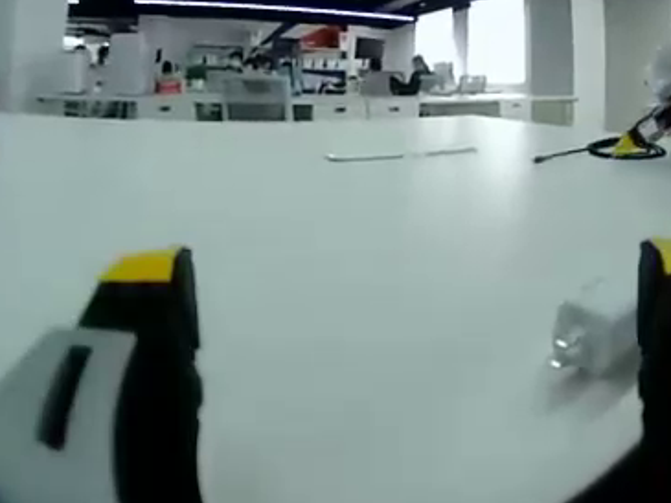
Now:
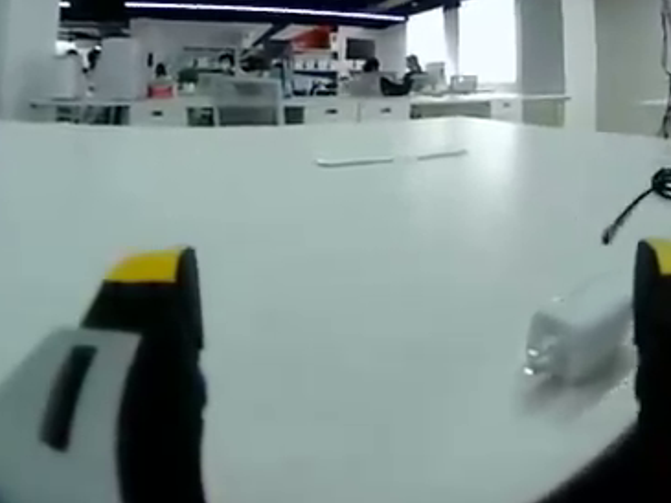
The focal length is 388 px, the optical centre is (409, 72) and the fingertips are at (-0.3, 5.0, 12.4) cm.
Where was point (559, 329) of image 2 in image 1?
[587, 319]
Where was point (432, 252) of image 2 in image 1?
[444, 247]
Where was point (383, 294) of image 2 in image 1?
[394, 290]
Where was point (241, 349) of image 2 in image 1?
[242, 346]
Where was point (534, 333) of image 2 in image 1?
[561, 324]
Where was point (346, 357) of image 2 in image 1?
[355, 354]
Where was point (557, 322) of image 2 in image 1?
[585, 312]
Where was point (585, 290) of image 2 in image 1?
[595, 287]
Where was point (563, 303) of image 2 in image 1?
[585, 295]
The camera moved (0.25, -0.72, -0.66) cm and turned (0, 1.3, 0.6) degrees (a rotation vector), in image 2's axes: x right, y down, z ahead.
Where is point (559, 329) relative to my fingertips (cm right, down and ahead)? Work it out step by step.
Same point in image 1: (587, 319)
Lens distortion: too large to triangulate
Depth by eye ≈ 13.4 cm
Right of the camera ≈ 6.6 cm
Down from the camera ≈ 11.4 cm
From the fingertips = (right, down, depth) - fingertips = (6.6, 11.4, 13.4) - (-0.3, 5.0, 12.4) = (6.9, 6.4, 1.0) cm
Would the fingertips close on that exact spot? no
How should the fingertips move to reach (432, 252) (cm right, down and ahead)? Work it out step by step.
Same point in image 1: (444, 247)
Lens distortion: too large to triangulate
Depth by eye ≈ 29.8 cm
Right of the camera ≈ 1.9 cm
Down from the camera ≈ 15.0 cm
From the fingertips = (right, down, depth) - fingertips = (1.9, 15.0, 29.8) - (-0.3, 5.0, 12.4) = (2.2, 10.0, 17.4) cm
Would the fingertips close on that exact spot? no
